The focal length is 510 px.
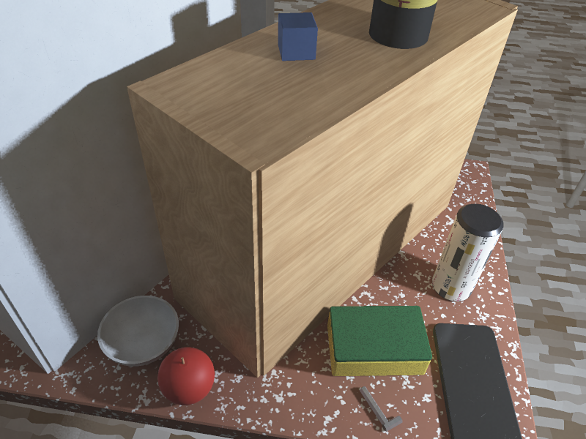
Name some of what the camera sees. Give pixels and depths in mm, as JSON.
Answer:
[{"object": "can", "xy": [466, 251], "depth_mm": 601}, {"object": "bowl", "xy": [138, 331], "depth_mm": 621}, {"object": "sponge", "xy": [378, 341], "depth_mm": 583}, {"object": "hex key", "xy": [379, 413], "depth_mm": 559}]

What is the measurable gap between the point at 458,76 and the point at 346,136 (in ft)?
0.627

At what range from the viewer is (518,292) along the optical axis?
1.738m

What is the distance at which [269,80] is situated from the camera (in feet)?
1.482

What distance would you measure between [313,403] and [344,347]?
71mm

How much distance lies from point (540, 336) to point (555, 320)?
9.1 cm

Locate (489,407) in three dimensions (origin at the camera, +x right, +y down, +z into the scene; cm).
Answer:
(21.6, 20.7, 56.6)

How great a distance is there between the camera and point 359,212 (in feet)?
1.786

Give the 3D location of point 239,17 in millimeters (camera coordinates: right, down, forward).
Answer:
(-59, -222, 565)

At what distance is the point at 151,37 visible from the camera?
479 millimetres

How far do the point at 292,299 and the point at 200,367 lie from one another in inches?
4.76

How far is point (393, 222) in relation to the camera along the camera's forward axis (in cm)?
64.6

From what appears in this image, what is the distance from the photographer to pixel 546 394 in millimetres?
1488

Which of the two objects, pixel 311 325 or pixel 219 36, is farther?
pixel 311 325

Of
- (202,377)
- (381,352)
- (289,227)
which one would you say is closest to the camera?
(289,227)

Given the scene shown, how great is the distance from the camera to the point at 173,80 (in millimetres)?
446

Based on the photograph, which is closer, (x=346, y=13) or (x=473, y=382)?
(x=346, y=13)

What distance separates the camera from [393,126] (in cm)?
49.5
